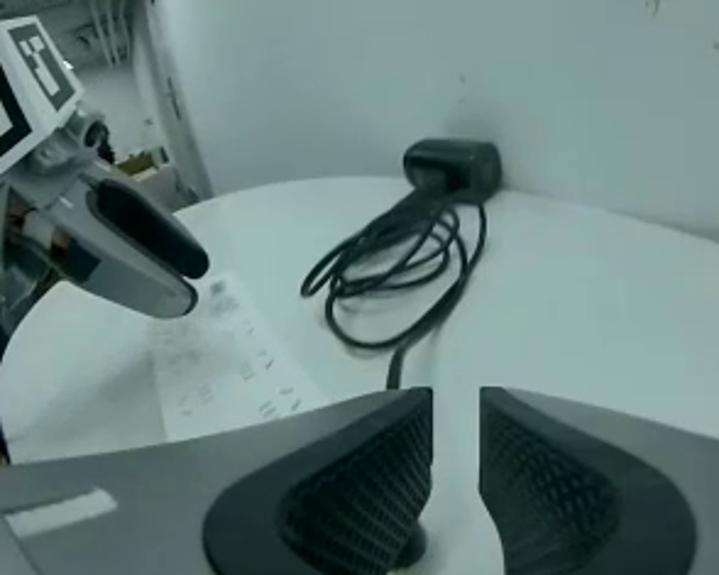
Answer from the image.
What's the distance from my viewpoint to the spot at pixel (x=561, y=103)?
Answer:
about 0.31 meters
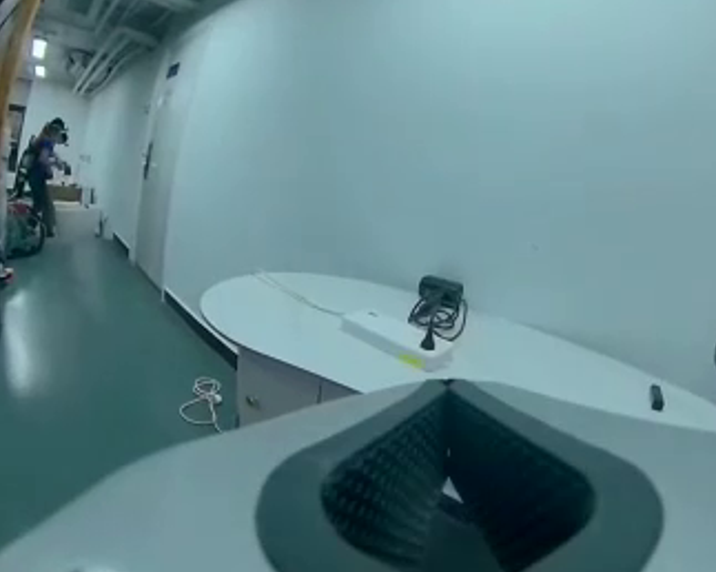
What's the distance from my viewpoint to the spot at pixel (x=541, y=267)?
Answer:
about 0.79 meters
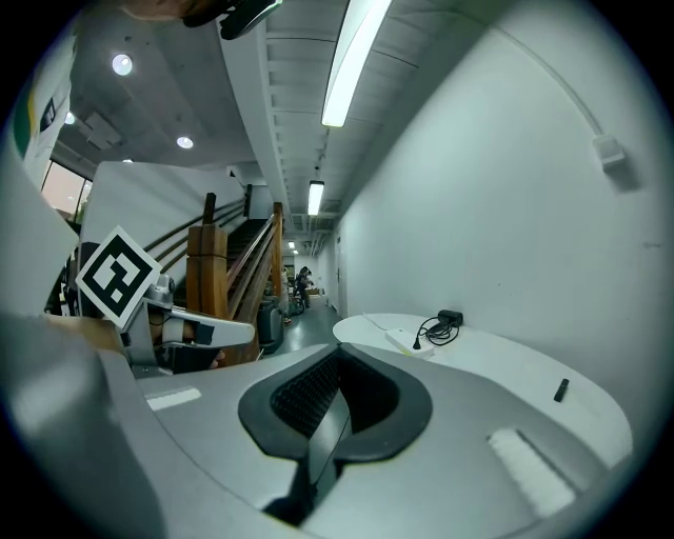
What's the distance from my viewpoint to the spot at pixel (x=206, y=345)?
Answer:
about 0.12 meters
